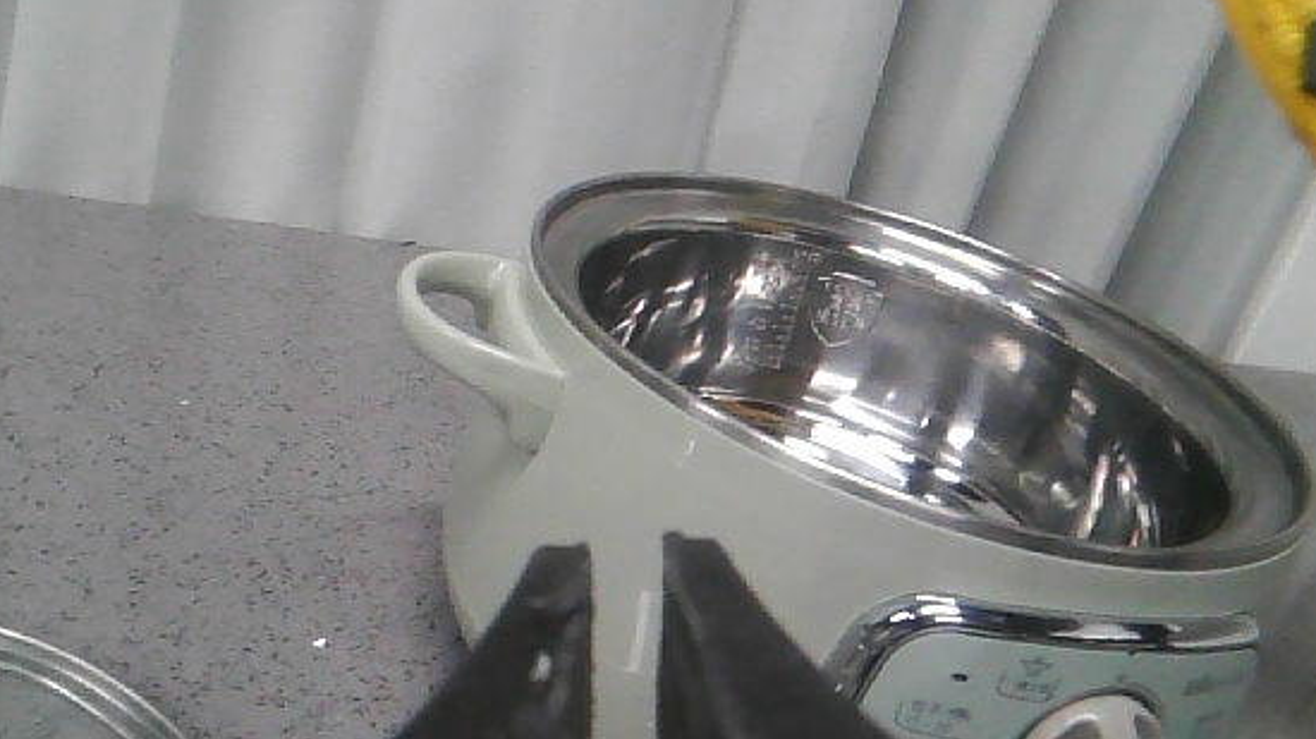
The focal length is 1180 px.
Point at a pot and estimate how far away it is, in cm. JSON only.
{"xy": [1080, 520], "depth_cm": 41.2}
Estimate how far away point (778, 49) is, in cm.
67.1
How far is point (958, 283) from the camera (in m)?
0.458
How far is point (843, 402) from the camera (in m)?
0.466
